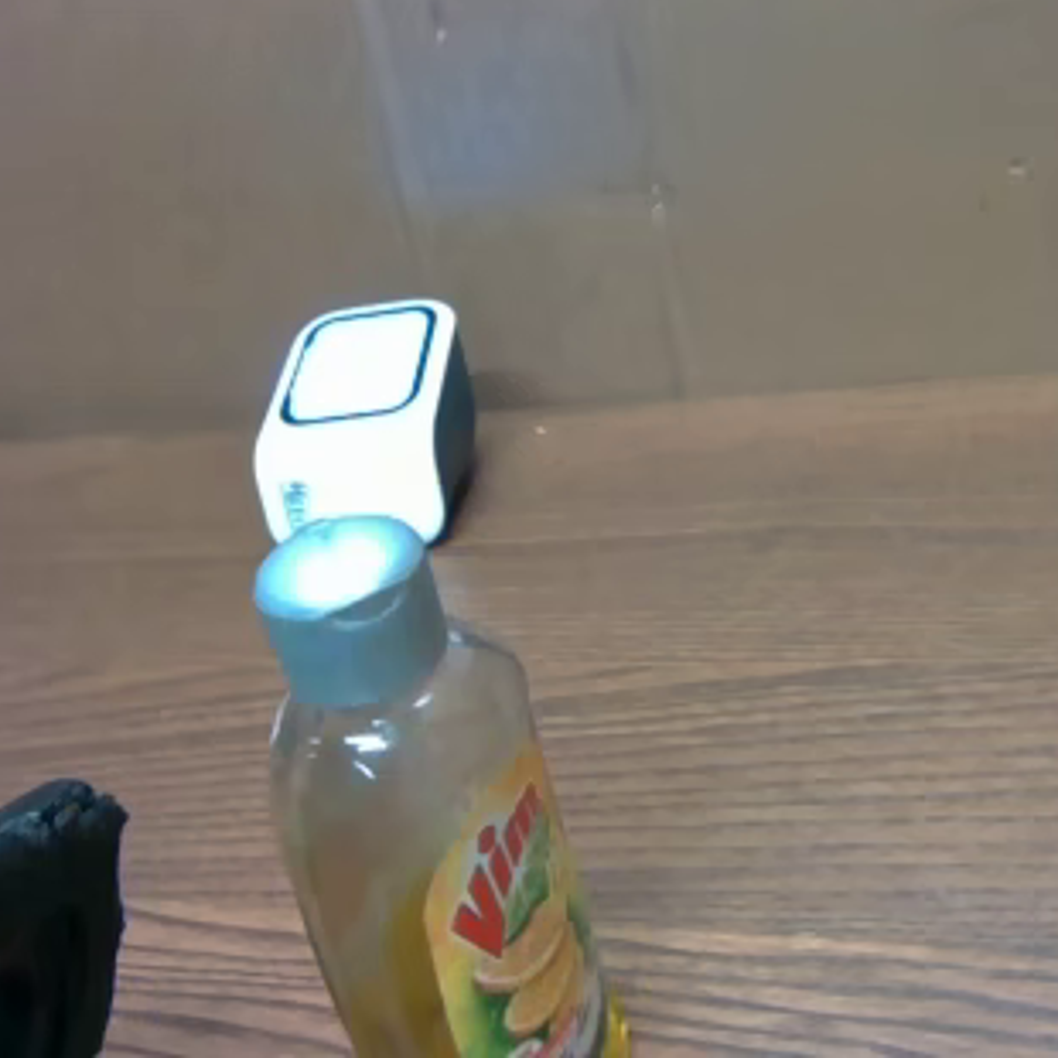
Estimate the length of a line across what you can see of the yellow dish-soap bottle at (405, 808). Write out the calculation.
True size ≈ 5.2 cm
Edges: (284, 844), (543, 769)
Size in the image = √((543 − 284)² + (844 − 769)²) = 270 px
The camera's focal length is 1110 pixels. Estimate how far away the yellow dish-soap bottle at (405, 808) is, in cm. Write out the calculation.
Depth = focal length × true size / size in the image = 1110 × 5.2 / 270 = 21.4 cm
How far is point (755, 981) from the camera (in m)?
0.29
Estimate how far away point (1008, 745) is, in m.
0.36
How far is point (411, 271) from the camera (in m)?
0.66
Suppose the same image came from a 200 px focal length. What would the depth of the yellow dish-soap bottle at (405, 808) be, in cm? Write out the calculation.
Depth = focal length × true size / size in the image = 200 × 5.2 / 270 = 3.9 cm
